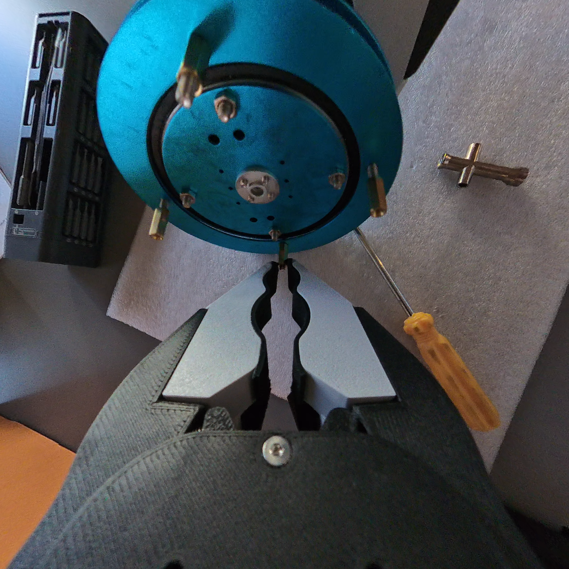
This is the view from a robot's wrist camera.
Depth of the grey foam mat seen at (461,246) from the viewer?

15.0 centimeters

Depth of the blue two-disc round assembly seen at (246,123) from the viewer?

8.1 centimeters

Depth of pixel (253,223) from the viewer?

12.8 centimeters

